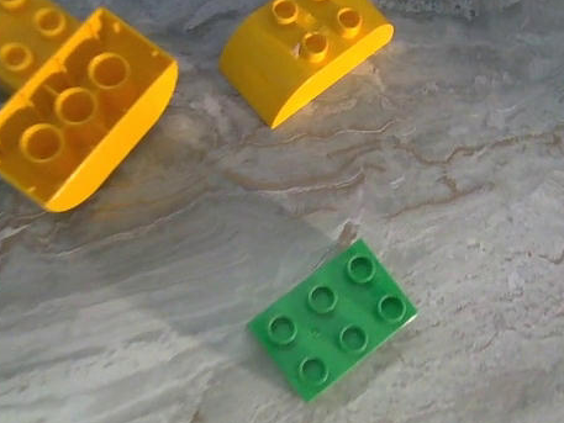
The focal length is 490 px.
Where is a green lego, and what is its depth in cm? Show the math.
Location: (319, 331)
Edges: (276, 363), (390, 276)
Size in pixels = √((390 - 276)² + (363 - 276)²) = 143 px
Real size ≈ 4.7 cm
Distance from the camera = focal length · real size / size in pixels = 490 · 4.7 / 143 = 16.1 cm
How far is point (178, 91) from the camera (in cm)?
18.1
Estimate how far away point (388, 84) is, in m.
0.192
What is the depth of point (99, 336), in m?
0.165
